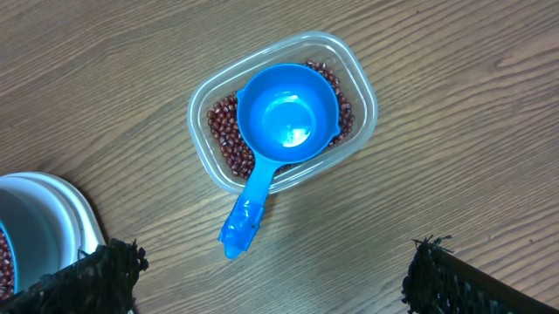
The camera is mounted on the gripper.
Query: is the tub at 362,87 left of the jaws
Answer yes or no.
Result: No.
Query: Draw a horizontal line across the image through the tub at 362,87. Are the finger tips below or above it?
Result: In the image, the finger tips are below the tub at 362,87.
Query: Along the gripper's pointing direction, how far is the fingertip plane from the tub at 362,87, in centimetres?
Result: The tub at 362,87 is 17.8 cm ahead.
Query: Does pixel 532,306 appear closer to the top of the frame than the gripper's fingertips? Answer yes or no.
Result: No.
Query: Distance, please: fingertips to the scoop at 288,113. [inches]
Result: 7.6 in.
